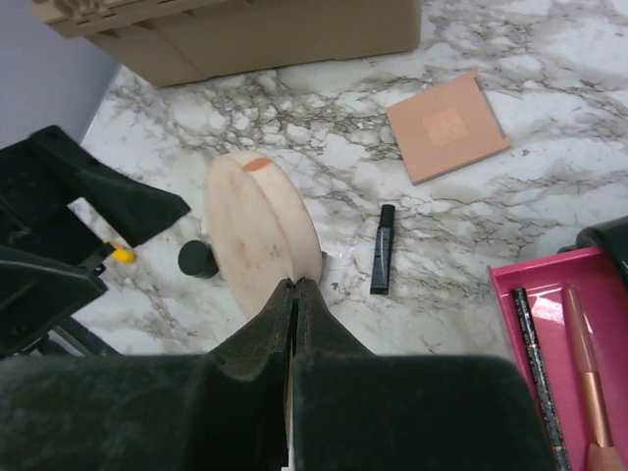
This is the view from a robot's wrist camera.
Depth reading at the spot at pixel column 223, row 356?
1: 7.8 cm
2: 3.6 cm
1
Depth reading at the spot at pixel column 520, row 182?
1: 72.9 cm
2: 39.2 cm
3: 21.0 cm
4: 135.6 cm
2
Depth reading at the spot at pixel column 414, row 123?
1: 66.1 cm
2: 28.4 cm
3: 43.4 cm
3
Depth reading at the spot at pixel column 196, row 339?
1: 22.7 cm
2: 221.8 cm
3: 48.5 cm
4: 103.8 cm
3
Depth reading at the spot at pixel column 287, row 118?
1: 51.1 cm
2: 100.5 cm
3: 71.7 cm
1
Depth reading at the spot at pixel column 80, row 232?
1: 6.5 cm
2: 27.9 cm
3: 3.1 cm
4: 13.5 cm
2
I'd like the distance from the camera to the spot at pixel column 258, row 127.
1: 97.0 cm
2: 52.6 cm
3: 28.5 cm
2
